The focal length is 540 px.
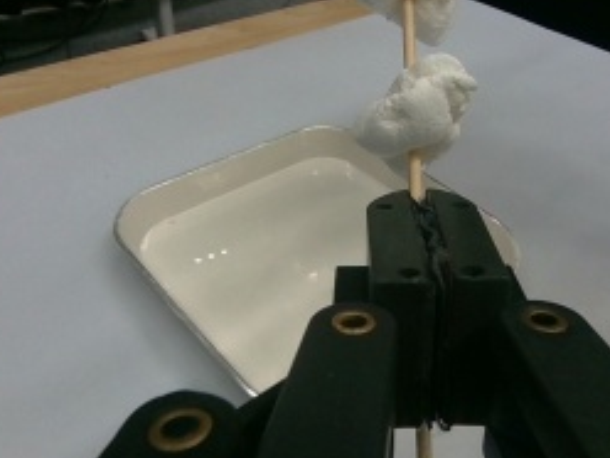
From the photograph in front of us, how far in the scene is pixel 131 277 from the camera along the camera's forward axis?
0.834 ft

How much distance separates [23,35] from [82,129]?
180.1cm

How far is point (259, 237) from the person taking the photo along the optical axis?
273 mm

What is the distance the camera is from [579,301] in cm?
24.7

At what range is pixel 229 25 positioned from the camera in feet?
1.68

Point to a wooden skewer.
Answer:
(407, 28)

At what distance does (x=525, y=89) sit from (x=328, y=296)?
27.7cm

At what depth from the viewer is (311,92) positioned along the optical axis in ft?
1.29

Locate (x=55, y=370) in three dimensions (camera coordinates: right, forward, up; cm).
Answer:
(-9.5, 21.7, -5.4)

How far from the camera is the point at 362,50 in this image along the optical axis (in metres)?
0.45

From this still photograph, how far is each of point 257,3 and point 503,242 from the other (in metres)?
2.23

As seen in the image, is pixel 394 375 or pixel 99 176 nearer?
pixel 394 375

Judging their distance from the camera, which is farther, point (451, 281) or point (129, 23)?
point (129, 23)

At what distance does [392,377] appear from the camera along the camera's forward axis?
0.06 m

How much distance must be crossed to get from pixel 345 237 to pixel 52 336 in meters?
0.14

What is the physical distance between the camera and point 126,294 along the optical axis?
0.25m

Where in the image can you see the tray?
(134, 230)

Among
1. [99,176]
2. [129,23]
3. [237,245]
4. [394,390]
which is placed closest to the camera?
[394,390]

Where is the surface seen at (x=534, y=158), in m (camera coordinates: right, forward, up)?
(0.153, 0.338, 0.047)
